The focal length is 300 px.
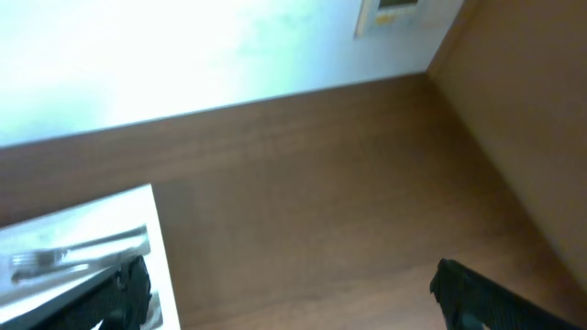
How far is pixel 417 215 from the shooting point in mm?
543

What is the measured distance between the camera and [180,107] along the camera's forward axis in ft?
2.022

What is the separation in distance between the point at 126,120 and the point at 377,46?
544mm

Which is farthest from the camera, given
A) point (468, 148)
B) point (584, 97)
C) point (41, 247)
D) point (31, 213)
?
point (468, 148)

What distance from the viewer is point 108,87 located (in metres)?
0.525

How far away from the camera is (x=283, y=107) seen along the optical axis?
65.7 cm

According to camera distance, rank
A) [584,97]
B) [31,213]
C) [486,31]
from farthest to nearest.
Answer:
[486,31]
[31,213]
[584,97]

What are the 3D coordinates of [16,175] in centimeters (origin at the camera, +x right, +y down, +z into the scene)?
(-50.4, 2.2, 54.1)

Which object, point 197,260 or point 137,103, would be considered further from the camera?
point 137,103

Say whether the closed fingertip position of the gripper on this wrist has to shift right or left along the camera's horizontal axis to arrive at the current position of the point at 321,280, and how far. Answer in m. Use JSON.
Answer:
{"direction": "right", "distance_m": 0.049}

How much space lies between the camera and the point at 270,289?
1.530 ft

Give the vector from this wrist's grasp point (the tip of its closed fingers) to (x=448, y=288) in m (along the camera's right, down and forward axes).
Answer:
(0.046, 0.001, -0.009)

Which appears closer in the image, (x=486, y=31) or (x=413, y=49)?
(x=486, y=31)

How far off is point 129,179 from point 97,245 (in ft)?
0.412

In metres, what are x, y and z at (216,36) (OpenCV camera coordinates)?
(-0.125, -0.216, 0.502)

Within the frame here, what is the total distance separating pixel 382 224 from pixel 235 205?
0.868ft

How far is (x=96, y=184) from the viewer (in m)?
0.541

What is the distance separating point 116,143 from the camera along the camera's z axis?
588 millimetres

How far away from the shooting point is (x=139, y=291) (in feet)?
0.294

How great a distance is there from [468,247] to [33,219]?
0.752 m

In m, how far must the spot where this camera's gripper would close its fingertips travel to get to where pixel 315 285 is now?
0.412

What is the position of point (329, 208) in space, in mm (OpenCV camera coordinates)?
(71, 81, 542)

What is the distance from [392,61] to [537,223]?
43.3cm

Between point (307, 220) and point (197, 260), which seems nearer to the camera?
point (197, 260)

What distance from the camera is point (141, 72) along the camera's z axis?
520mm

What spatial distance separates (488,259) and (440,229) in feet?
0.291

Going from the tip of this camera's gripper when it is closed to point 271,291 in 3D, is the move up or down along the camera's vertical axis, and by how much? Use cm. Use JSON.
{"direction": "down", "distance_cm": 16.6}
